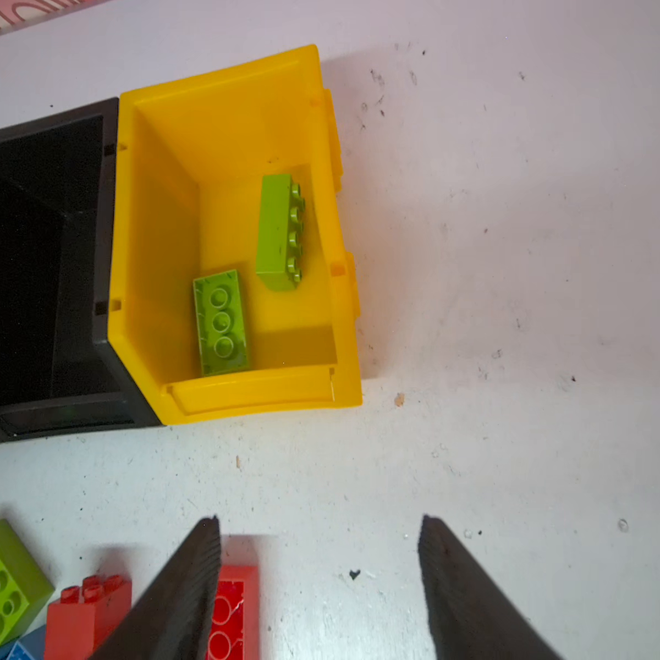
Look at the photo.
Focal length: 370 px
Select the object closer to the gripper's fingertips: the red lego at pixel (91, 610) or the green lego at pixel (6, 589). the red lego
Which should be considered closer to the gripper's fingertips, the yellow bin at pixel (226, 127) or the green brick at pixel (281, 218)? the green brick
